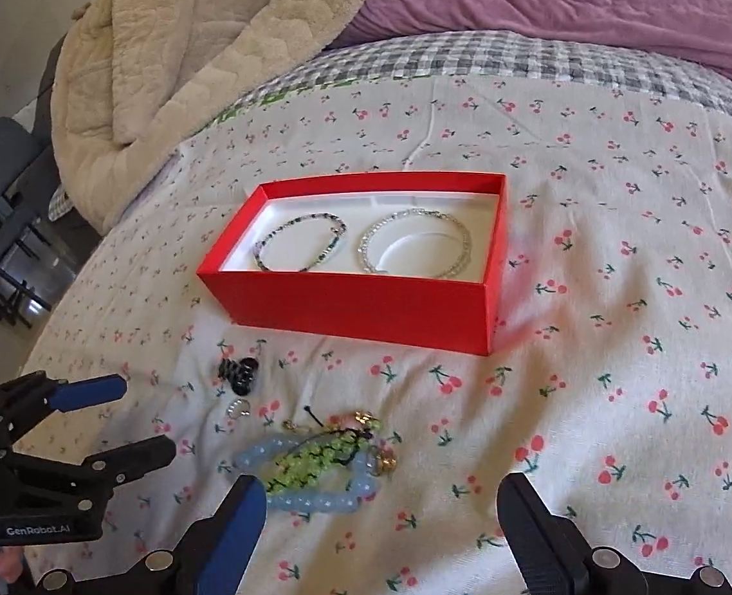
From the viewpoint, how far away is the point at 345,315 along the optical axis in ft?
0.724

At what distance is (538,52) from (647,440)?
45.1 cm

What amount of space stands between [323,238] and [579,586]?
0.231 metres

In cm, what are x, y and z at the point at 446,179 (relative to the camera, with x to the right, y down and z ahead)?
(4.8, -7.4, 23.5)

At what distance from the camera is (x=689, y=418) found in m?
0.143

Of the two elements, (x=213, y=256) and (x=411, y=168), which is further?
(x=411, y=168)

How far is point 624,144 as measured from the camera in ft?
0.951

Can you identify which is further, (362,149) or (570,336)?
(362,149)

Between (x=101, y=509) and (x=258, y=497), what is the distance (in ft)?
0.331

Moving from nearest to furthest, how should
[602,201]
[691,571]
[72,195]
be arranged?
[691,571], [602,201], [72,195]

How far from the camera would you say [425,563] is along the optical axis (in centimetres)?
13.5

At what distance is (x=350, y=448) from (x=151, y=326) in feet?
0.727

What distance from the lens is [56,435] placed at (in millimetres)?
279

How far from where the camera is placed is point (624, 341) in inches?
6.62

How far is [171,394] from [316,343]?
115 millimetres

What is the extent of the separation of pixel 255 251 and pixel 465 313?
0.149 m

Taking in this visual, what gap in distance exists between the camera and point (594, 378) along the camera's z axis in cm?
16.1

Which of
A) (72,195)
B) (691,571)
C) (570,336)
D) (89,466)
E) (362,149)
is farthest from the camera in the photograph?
(72,195)

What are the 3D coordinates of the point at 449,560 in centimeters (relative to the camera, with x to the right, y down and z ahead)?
(3.4, 10.5, 13.2)

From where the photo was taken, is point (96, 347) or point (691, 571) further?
point (96, 347)

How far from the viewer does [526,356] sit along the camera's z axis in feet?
0.626

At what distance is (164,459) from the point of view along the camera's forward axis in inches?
7.10

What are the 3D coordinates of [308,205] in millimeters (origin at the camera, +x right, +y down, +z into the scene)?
(-41, -67, 278)
